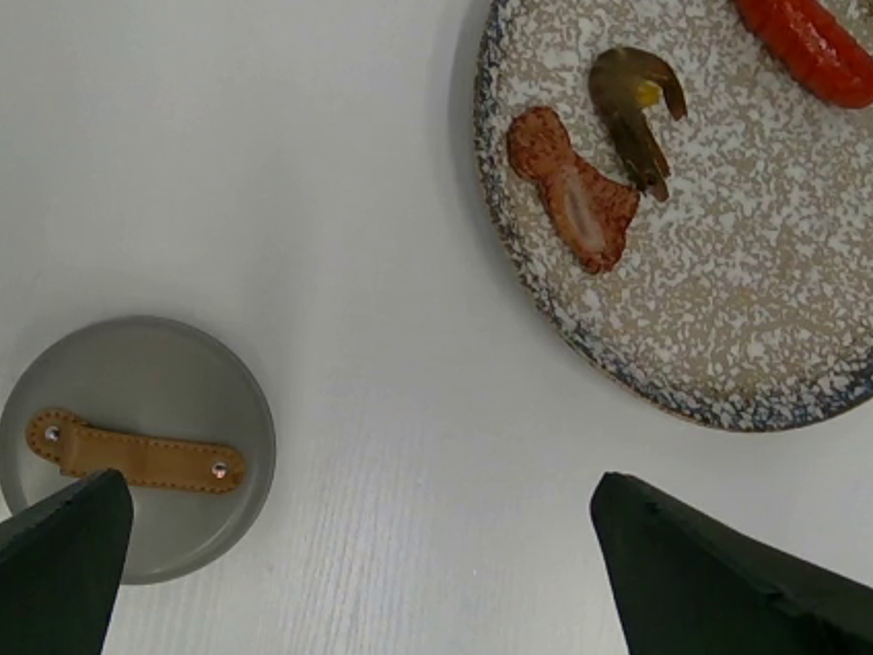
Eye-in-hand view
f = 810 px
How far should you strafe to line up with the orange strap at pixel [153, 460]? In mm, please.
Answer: Left 84 mm
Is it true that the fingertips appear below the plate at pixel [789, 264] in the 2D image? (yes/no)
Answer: Yes
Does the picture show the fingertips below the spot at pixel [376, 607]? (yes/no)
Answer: No
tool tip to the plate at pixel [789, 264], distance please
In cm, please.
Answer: 33.2 cm
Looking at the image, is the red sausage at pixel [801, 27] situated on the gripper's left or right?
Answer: Right
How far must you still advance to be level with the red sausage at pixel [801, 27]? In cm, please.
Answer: 29.2 cm
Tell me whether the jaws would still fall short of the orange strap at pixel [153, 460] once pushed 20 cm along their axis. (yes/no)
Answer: No
